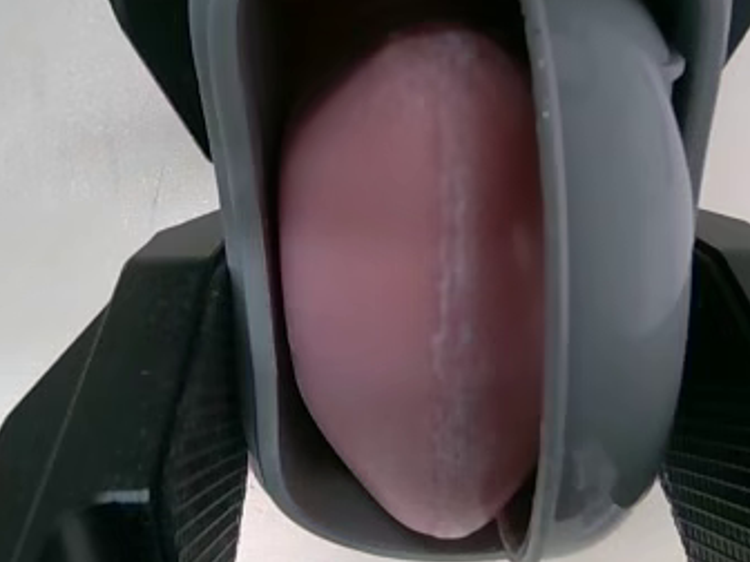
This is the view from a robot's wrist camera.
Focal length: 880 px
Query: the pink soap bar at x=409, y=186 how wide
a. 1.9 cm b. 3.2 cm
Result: a. 1.9 cm
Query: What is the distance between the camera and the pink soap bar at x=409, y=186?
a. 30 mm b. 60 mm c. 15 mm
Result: b. 60 mm
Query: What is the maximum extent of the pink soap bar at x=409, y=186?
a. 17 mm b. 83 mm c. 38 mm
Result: c. 38 mm
